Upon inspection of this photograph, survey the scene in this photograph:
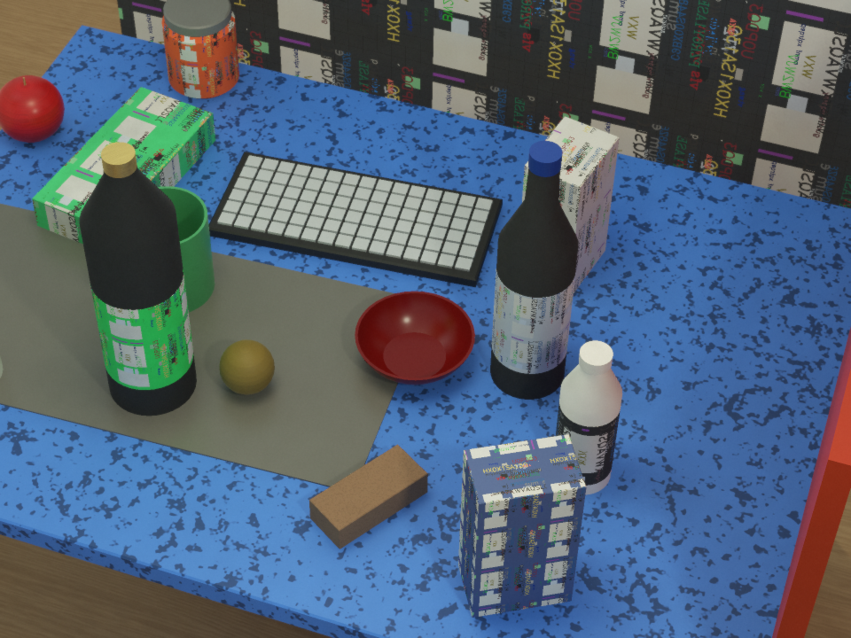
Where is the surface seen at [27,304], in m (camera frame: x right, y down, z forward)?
(-0.418, -0.015, 1.872)

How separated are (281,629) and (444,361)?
757 millimetres

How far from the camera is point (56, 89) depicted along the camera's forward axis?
2025 mm

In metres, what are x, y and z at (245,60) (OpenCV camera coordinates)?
(-0.233, -0.333, 2.298)

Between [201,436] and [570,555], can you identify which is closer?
[570,555]

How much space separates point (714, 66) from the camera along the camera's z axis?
2053mm

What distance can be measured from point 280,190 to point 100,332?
33.7cm

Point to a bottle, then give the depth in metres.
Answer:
(138,287), 1.637 metres

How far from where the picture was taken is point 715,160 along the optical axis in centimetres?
215.2

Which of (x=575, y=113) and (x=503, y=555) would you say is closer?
(x=503, y=555)

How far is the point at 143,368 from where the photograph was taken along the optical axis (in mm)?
1718

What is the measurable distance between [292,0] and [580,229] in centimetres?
58.0

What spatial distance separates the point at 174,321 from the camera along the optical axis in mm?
1694

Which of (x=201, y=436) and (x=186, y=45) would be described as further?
(x=186, y=45)

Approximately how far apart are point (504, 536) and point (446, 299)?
0.37 m

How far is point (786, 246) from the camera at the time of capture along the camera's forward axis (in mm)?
1948

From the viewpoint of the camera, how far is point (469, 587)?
1608 millimetres

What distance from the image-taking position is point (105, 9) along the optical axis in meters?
3.36
